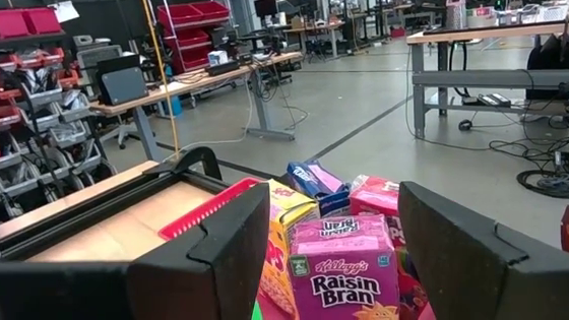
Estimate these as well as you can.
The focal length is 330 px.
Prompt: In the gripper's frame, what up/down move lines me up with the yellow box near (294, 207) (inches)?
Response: down 3.7

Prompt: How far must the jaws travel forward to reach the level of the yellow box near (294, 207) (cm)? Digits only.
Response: 14.0

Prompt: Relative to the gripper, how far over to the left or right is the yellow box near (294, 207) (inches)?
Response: left 0.7

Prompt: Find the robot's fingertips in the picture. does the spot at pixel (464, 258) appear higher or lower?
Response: lower

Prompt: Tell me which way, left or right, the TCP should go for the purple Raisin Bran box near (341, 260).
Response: right

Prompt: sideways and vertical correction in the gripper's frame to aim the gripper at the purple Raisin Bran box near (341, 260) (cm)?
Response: right 1.6 and down 9.8

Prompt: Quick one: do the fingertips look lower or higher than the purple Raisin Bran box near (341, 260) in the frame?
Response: higher

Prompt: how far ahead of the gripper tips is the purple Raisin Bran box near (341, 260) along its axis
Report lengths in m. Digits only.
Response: 0.081

